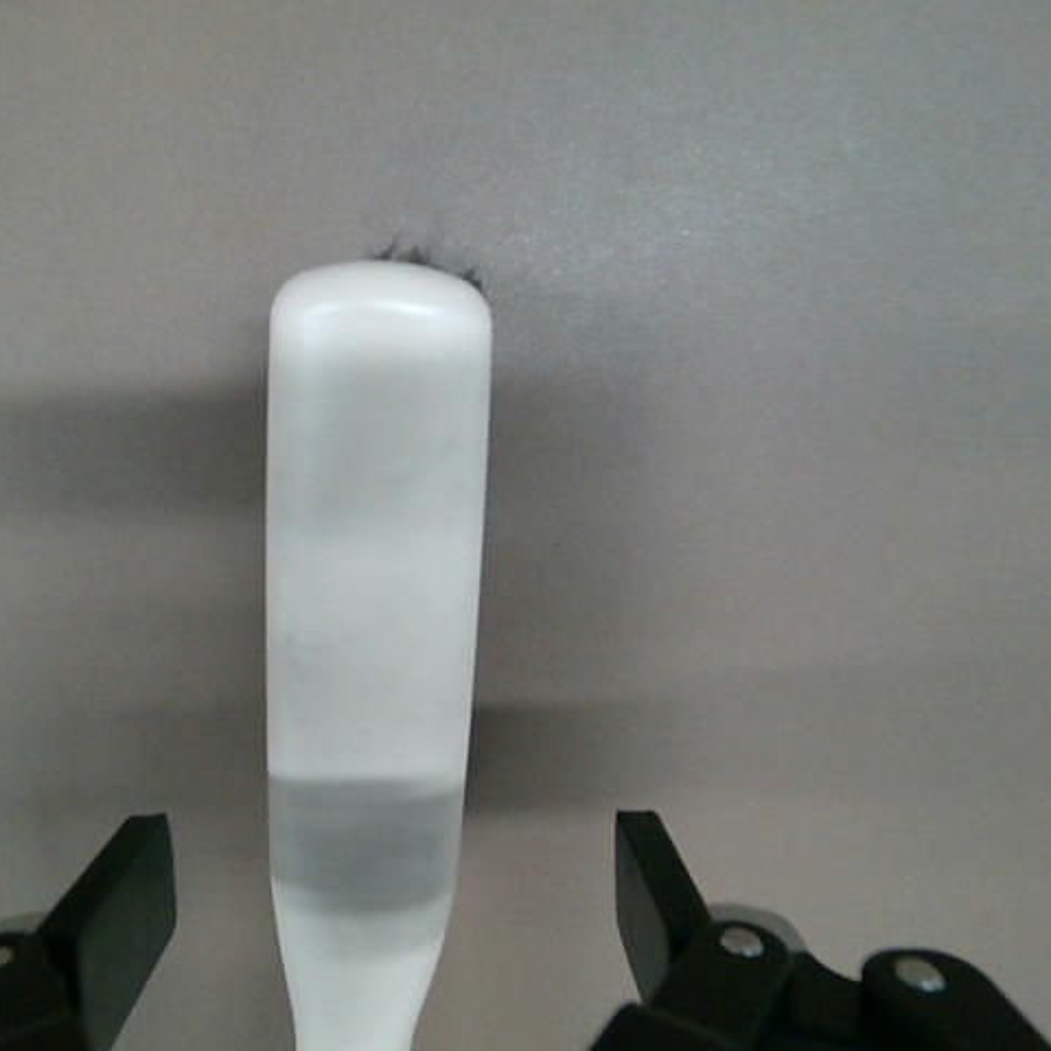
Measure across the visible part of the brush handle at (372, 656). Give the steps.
Actual span: about 3.8 cm
Endpoints: (268, 654), (474, 658)
Span in pixels = sqrt((474 - 268)^2 + (658 - 654)^2) = 206 px
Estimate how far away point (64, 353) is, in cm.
18.2
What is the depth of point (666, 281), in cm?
17.7
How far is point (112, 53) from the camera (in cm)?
16.8
